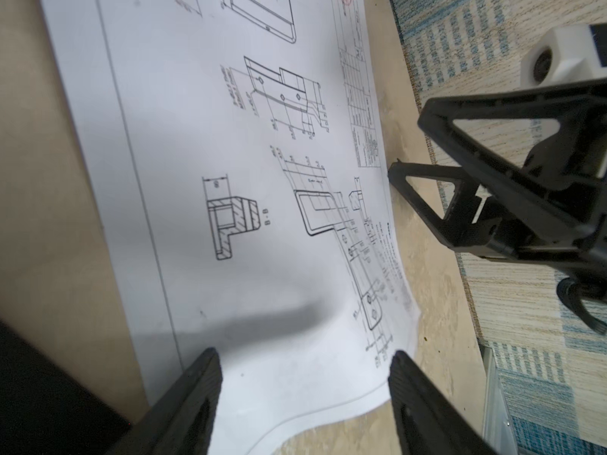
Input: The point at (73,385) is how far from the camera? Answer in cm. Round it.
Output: 7 centimeters, roughly.
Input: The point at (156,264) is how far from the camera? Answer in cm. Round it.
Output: 9 centimeters, roughly.
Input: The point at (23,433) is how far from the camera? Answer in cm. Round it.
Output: 6 centimeters, roughly.
